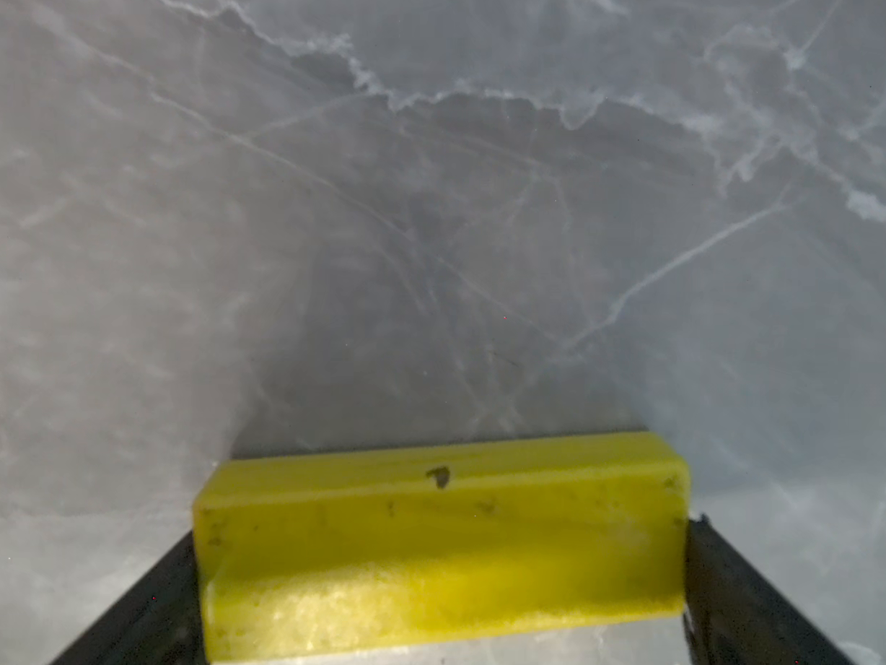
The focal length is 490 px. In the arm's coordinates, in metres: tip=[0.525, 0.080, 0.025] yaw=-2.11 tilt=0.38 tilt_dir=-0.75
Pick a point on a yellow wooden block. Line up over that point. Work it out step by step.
Yellow wooden block: at (442, 544)
Going straight down, the gripper lands at: (457, 554)
Offset right in the picture ≈ -0.004 m
Offset up in the picture ≈ 0.008 m
Picture right, in the arm's axes = (cos(yaw), sin(yaw)) = (cos(-2.11), sin(-2.11)) = (-0.513, -0.858)
Picture up, in the arm's axes = (-sin(yaw), cos(yaw)) = (0.858, -0.513)
Move = offset right × picture right + offset up × picture up = -0.004 × (-0.513, -0.858) + 0.008 × (0.858, -0.513) = (0.009, -0.001) m
New position = tip + move = (0.525, 0.080) + (0.009, -0.001) = (0.534, 0.079) m
Distance to move = √(0.009² + (-0.001)²) = 0.009 m
Already lined up (within 0.02 m)? 0.009 < 0.02, so yes
